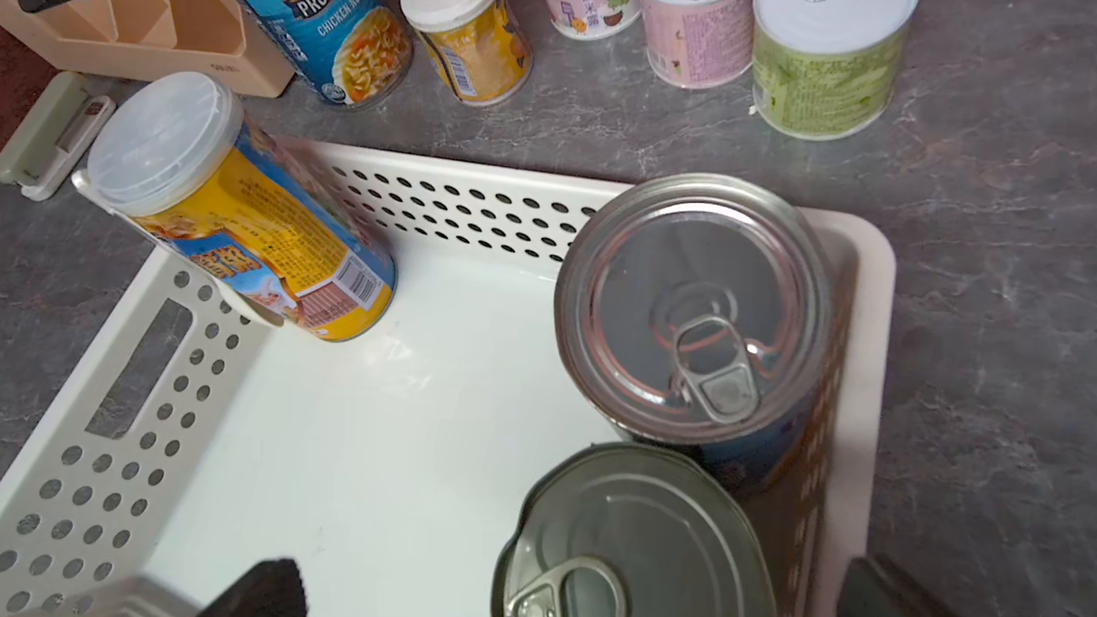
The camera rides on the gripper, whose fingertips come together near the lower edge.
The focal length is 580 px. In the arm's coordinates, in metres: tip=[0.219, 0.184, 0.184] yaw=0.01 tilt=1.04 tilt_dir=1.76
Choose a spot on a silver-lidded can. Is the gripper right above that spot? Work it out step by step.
Silver-lidded can: pixel (632, 595)
Where the gripper would land: (639, 615)
Gap right in the image ≈ -0.001 m
Gap up in the image ≈ 0.005 m
Image right, in the arm's axes = (cos(yaw), sin(yaw)) = (cos(0.01), sin(0.01)) = (1.000, 0.010)
Image up, in the arm's axes = (-sin(yaw), cos(yaw)) = (-0.010, 1.000)
Move = gap right * image right + gap up * image up = -0.001 * (1.000, 0.010) + 0.005 * (-0.010, 1.000) = (-0.001, 0.005) m
New position = tip + move = (0.219, 0.184) + (-0.001, 0.005) = (0.218, 0.189) m
Length of the move = sqrt((-0.001)^2 + 0.005^2) = 0.005 m
Lined up (within 0.02 m)? 0.005 < 0.02, so yes
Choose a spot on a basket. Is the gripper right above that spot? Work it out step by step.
Basket: pixel (361, 455)
Where the gripper would land: (639, 615)
Gap right in the image ≈ -0.161 m
Gap up in the image ≈ 0.074 m
Image right, in the arm's axes = (cos(yaw), sin(yaw)) = (cos(0.01), sin(0.01)) = (1.000, 0.010)
Image up, in the arm's axes = (-sin(yaw), cos(yaw)) = (-0.010, 1.000)
Move = gap right * image right + gap up * image up = -0.161 * (1.000, 0.010) + 0.074 * (-0.010, 1.000) = (-0.162, 0.072) m
New position = tip + move = (0.219, 0.184) + (-0.162, 0.072) = (0.057, 0.256) m
Length of the move = sqrt((-0.162)^2 + 0.072^2) = 0.177 m
Lined up (within 0.02 m)? 0.177 >= 0.02, so no
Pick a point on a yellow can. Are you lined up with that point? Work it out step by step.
Yellow can: pixel (453, 1)
Where the gripper would land: (639, 615)
Gap right in the image ≈ -0.098 m
Gap up in the image ≈ 0.304 m
Image right, in the arm's axes = (cos(yaw), sin(yaw)) = (cos(0.01), sin(0.01)) = (1.000, 0.010)
Image up, in the arm's axes = (-sin(yaw), cos(yaw)) = (-0.010, 1.000)
Move = gap right * image right + gap up * image up = -0.098 * (1.000, 0.010) + 0.304 * (-0.010, 1.000) = (-0.101, 0.303) m
New position = tip + move = (0.219, 0.184) + (-0.101, 0.303) = (0.118, 0.487) m
Length of the move = sqrt((-0.101)^2 + 0.303^2) = 0.319 m
Lined up (within 0.02 m)? 0.319 >= 0.02, so no
